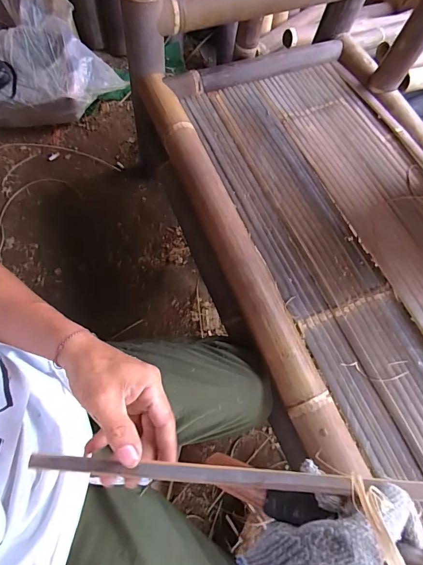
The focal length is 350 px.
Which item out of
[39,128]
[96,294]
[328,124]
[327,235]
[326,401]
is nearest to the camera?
[326,401]

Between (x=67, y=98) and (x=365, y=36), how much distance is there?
0.88m

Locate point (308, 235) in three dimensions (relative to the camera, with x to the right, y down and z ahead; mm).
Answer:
(165, -81, 590)

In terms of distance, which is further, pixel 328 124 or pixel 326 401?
pixel 328 124

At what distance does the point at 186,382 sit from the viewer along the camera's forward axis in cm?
50.4

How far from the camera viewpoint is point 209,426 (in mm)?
515

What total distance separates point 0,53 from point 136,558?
3.659ft

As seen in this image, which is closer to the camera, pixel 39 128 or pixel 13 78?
pixel 13 78

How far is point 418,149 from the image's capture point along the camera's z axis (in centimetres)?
67.0

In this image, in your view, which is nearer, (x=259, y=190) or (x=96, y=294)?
(x=259, y=190)

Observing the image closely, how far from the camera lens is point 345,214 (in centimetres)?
61.7

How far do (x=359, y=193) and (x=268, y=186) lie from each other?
0.17 metres

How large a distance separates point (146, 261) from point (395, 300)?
1.826 ft

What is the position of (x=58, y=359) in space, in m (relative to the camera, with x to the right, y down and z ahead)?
(-0.147, 0.073, 0.333)

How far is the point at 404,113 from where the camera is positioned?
0.70 metres

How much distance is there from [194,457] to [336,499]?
49.7 centimetres

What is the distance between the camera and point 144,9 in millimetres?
533

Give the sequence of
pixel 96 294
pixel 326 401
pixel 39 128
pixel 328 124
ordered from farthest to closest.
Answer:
pixel 39 128, pixel 96 294, pixel 328 124, pixel 326 401

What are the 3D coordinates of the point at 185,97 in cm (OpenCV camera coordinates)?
(-5.2, -37.3, 67.7)

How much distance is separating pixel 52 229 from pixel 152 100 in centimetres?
43.3

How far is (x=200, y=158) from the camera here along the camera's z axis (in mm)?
599

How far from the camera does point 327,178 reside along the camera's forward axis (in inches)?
25.09

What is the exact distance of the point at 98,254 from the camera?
87.0 centimetres
